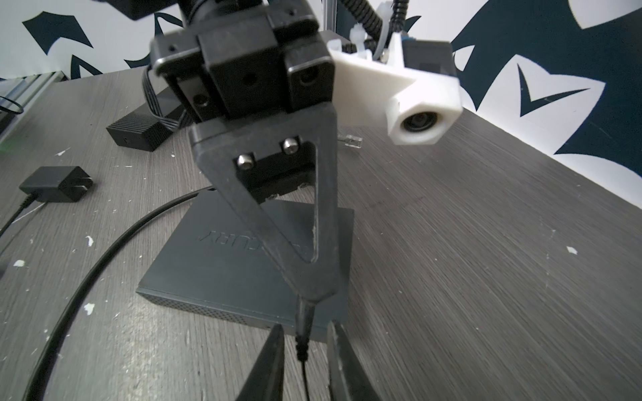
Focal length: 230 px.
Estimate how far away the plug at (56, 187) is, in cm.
26.2
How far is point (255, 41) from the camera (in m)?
0.081
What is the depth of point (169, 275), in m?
0.179
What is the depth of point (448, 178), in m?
0.268
